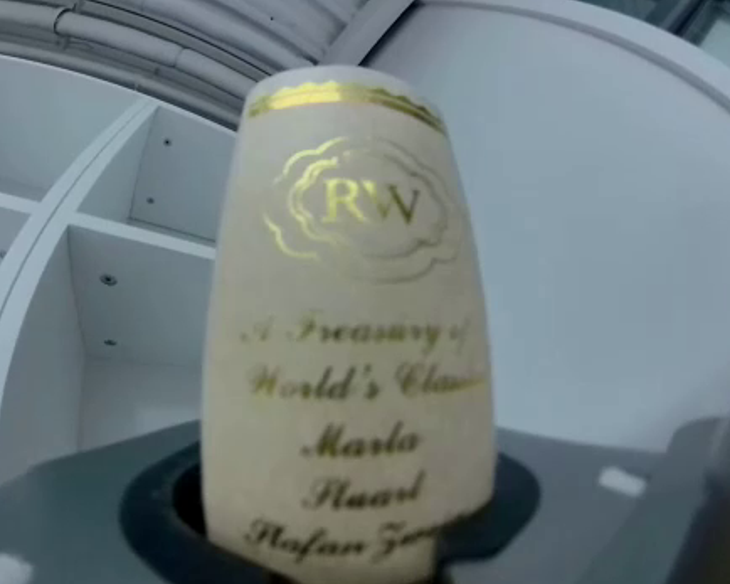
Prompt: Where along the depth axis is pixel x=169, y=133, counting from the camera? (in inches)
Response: 11.8 inches

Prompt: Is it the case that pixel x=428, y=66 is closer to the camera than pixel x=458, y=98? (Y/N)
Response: N

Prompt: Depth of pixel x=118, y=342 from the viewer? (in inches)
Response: 8.7 inches

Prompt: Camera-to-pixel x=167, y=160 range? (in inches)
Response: 13.0 inches

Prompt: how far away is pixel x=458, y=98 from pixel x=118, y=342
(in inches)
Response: 37.5 inches

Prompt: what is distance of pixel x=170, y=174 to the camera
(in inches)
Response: 13.9 inches

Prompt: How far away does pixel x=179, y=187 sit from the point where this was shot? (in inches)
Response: 15.0 inches

